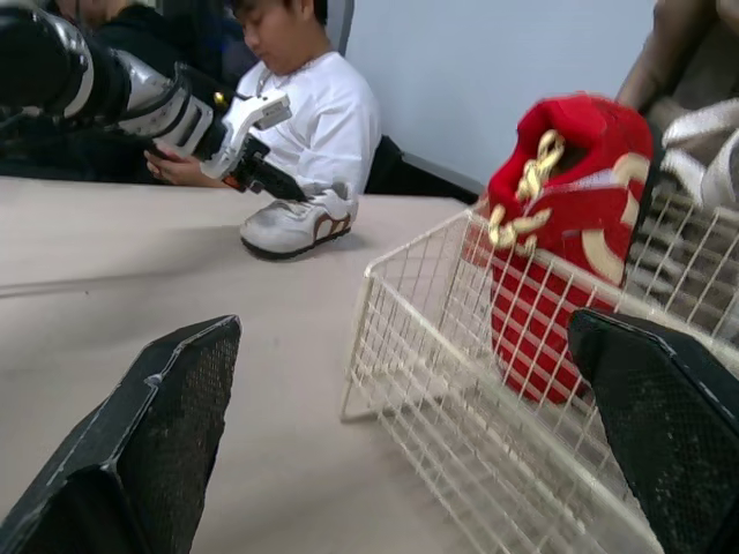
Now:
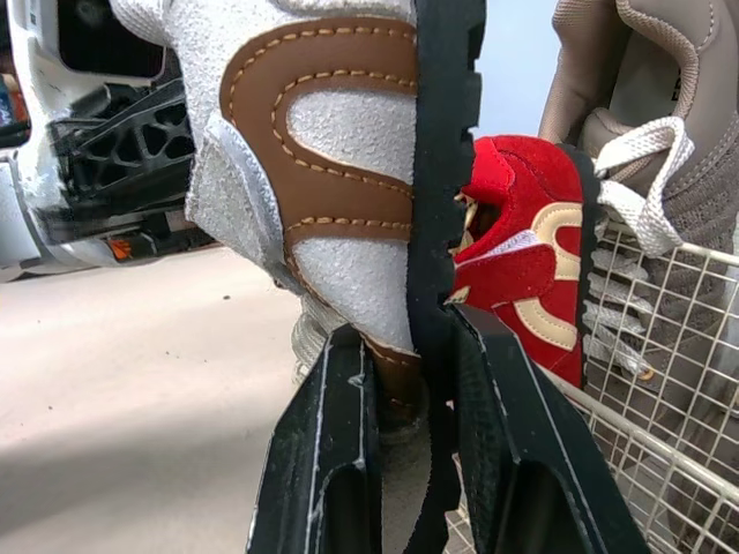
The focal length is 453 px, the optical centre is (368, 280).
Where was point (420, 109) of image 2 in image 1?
moved
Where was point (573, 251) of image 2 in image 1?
[637, 198]
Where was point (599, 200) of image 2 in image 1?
[662, 165]
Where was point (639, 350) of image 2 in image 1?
[664, 302]
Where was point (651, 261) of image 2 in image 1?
[690, 228]
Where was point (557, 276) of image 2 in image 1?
[622, 216]
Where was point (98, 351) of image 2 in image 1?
[132, 254]
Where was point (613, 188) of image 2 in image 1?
[677, 156]
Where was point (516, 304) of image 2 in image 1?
[586, 233]
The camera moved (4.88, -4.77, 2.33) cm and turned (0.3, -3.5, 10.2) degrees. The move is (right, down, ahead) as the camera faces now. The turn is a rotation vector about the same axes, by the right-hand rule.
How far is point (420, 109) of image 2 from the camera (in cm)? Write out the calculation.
Same point in image 1: it moved, so can't triangulate
Depth by eye ≈ 6.9 cm
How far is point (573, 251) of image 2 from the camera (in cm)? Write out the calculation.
Same point in image 1: (637, 198)
Lens distortion: small
With the camera's turn undone = (637, 198) rotated by (-0.3, 3.5, -10.2) degrees = (656, 147)
Disparity in y = 147 − 251 = -104 px
Pixels from centre = 147 − 280 = -133 px
Depth = (focal length × move down − pixels from centre × move ahead) / disparity = (453 × (-4.77) − (-133) × 2.33) / (-104) = (-2160.81 − (-309.89)) / (-104) = -1850.92 / (-104) = 17.8 cm
